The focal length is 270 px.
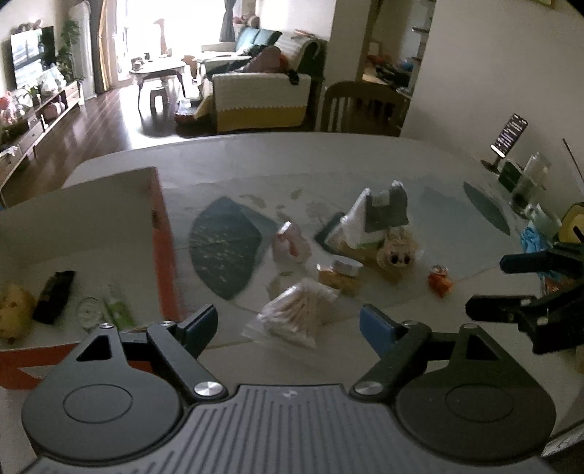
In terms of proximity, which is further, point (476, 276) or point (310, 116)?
point (310, 116)

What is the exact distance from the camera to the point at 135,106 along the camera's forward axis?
2.615 m

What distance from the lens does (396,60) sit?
3491 mm

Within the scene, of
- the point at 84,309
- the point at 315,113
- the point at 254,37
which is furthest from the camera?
the point at 254,37

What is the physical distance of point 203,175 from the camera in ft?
1.518

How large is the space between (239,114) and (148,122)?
126.7cm

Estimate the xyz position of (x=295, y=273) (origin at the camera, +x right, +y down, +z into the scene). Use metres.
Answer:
(0.006, 0.035, 0.341)

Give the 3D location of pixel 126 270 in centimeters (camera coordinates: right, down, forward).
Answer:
(-20.8, 3.2, 30.5)

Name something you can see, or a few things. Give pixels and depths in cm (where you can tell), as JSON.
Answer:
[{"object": "pink packet", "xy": [292, 243], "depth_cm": 32.7}, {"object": "grey pack", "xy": [387, 210], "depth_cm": 33.0}, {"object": "glass", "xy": [529, 186]}, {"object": "yellow toy", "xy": [13, 314]}, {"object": "wooden chair", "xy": [361, 108]}, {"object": "silver-lidded jar", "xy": [341, 274], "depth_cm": 32.2}]

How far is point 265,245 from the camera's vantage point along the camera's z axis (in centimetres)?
36.6

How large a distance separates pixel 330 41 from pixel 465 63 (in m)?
1.218

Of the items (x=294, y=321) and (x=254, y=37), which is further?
(x=254, y=37)

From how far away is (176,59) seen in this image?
2.648 m

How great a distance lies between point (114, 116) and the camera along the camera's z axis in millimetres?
2418

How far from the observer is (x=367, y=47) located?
5.541 ft

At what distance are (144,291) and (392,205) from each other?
1.063 ft

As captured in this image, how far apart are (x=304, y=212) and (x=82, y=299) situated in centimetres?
34.1

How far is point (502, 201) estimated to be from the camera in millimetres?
567
